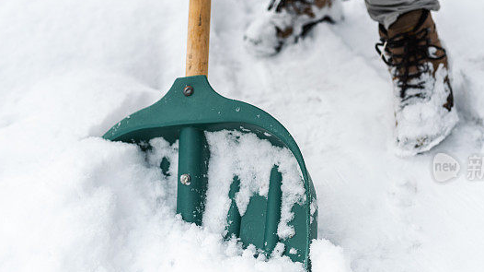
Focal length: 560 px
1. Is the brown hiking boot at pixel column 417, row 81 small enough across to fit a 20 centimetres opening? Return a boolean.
True
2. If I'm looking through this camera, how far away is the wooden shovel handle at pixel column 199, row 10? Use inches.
It's 38.5 inches away.
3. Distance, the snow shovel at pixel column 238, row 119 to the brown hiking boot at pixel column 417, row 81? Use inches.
Close to 14.5 inches.
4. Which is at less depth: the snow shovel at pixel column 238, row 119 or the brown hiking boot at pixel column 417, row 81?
The snow shovel is closest.
